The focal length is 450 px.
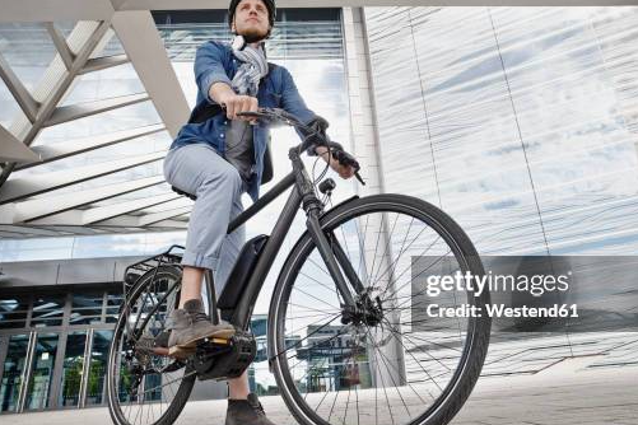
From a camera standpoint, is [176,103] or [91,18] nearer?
[91,18]

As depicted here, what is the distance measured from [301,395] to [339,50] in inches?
462

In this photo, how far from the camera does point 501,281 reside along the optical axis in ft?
26.6

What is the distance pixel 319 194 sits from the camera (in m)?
1.56

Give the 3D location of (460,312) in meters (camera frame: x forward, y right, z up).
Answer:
(1.18, 0.37, -0.26)

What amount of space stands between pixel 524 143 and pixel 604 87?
171 cm

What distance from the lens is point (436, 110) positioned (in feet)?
31.3

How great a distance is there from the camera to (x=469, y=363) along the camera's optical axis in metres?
1.06

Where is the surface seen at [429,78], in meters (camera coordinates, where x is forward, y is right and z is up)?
(9.82, 2.44, 2.95)

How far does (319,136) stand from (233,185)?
1.19 feet

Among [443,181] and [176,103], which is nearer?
[176,103]

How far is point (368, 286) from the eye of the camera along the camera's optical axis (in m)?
1.32

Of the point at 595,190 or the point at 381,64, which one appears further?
the point at 381,64

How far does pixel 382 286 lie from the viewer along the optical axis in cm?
135

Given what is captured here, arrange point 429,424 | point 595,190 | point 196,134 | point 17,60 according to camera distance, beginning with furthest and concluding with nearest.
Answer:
point 595,190 > point 17,60 > point 196,134 > point 429,424

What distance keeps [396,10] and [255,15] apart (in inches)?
397

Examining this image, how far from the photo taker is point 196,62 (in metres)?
1.75

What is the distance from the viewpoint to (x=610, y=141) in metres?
7.86

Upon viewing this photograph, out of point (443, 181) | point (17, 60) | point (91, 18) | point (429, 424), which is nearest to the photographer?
point (429, 424)

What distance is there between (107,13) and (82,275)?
29.3 feet

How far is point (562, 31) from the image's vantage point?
28.6 ft

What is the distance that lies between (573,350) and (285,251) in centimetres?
748

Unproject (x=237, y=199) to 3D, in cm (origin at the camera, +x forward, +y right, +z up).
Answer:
(184, -33, 5)
